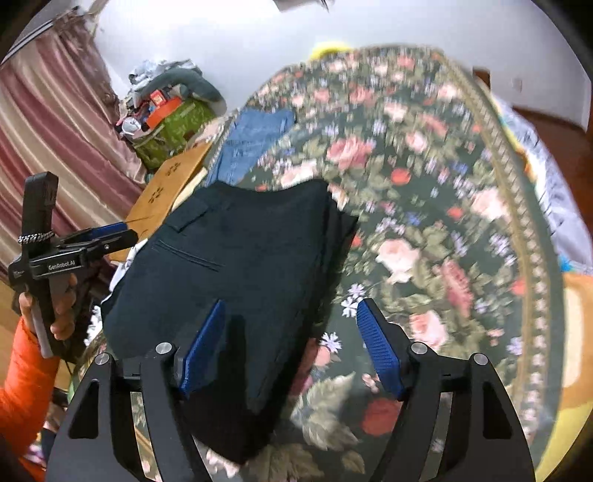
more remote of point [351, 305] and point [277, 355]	point [351, 305]
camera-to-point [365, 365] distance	125 mm
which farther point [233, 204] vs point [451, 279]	point [233, 204]
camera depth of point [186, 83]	1189 mm
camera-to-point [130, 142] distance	1408 mm
